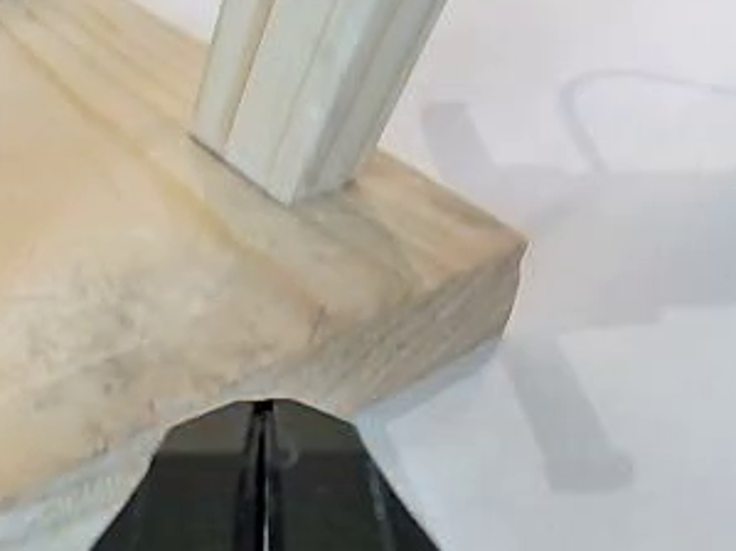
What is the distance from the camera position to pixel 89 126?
6.90 inches

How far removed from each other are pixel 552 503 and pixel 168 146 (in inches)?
4.39

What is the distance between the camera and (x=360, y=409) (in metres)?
0.141

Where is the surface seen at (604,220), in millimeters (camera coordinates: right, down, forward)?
(59, -13, 206)

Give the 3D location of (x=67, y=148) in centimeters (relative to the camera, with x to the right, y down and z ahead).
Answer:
(-6.8, -2.9, 16.6)

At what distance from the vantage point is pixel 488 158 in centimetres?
22.7

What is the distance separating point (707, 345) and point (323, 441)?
0.385 ft

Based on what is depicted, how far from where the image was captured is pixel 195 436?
82 millimetres

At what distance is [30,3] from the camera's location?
0.740 feet

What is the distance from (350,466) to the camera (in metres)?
0.076

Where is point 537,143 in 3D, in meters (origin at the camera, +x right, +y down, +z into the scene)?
(0.048, -0.037, 0.236)

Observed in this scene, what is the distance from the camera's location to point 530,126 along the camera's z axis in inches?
9.55

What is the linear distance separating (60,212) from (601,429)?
0.115 m

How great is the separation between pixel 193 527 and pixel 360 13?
11.0 centimetres

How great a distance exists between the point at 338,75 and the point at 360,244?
0.033 meters

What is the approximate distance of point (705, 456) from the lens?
0.479 feet

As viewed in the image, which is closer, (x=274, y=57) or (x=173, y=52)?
(x=274, y=57)

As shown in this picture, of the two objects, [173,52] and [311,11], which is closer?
[311,11]

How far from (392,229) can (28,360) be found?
0.248ft

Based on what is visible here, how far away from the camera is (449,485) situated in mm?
134
